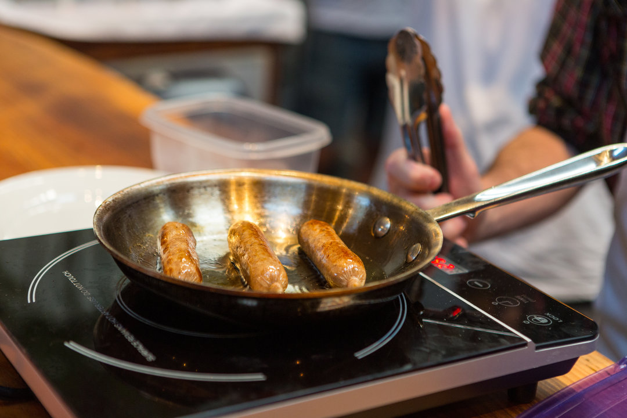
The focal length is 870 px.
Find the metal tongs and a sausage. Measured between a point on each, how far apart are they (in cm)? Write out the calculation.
Metal tongs: pixel (417, 97), depth ≈ 73.2 cm
Sausage: pixel (256, 258), depth ≈ 56.1 cm
Gap in the image plane ≈ 17.7 cm
Depth gap = 73.2 - 56.1 = 17.1 cm
Distance = √(gap in the image plane² + depth gap²) = √(17.7² + 17.1²) = 24.6 cm
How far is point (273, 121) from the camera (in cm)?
99.0
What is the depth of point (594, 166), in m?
0.622
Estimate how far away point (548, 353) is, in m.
0.553
